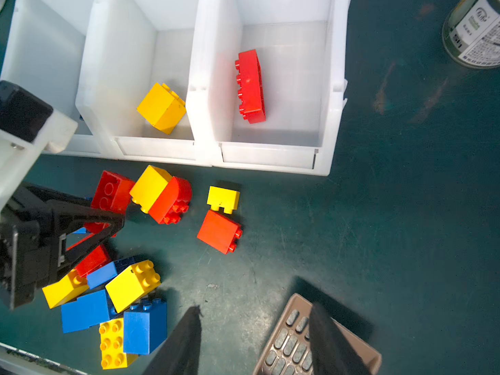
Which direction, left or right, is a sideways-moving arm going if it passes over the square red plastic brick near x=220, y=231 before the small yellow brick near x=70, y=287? left
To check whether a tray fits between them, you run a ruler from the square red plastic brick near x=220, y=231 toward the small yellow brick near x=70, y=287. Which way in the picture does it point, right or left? left
